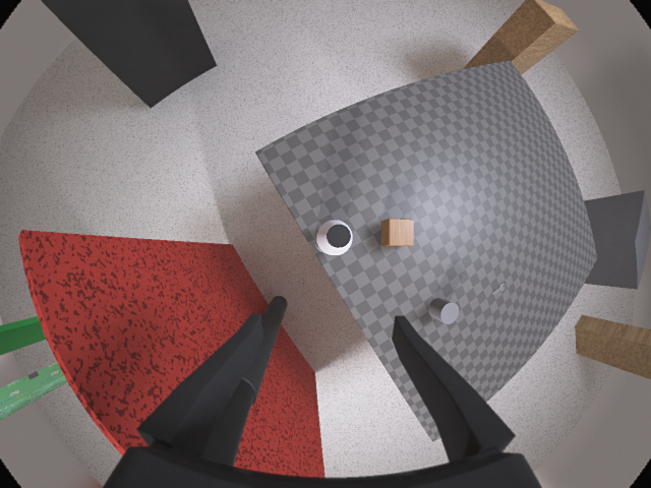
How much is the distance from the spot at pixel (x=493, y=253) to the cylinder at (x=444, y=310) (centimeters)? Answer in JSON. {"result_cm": 21.5}
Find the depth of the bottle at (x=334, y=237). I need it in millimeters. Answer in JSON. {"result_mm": 305}
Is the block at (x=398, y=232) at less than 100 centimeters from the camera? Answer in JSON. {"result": true}
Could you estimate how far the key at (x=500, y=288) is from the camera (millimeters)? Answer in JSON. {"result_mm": 480}
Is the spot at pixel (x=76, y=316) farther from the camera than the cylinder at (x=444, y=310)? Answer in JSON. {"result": false}
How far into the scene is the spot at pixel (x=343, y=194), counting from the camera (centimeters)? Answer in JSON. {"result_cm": 45.7}
